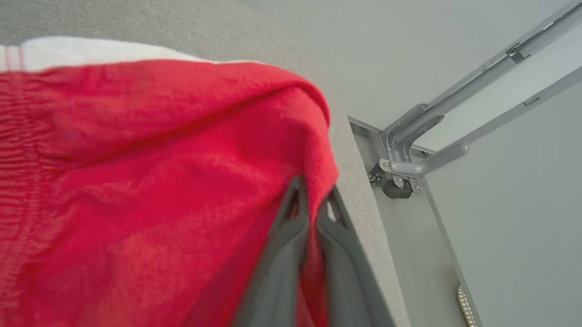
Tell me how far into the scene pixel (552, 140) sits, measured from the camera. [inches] 21.4 inches
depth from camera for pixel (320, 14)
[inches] 23.6 inches
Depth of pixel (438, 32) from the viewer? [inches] 26.1 inches
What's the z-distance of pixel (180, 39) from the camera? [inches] 8.4 inches
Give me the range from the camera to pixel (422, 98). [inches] 33.6 inches
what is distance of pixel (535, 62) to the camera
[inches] 29.5 inches
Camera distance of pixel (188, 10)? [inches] 9.4 inches
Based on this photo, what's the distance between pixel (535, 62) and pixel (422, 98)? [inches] 12.8 inches
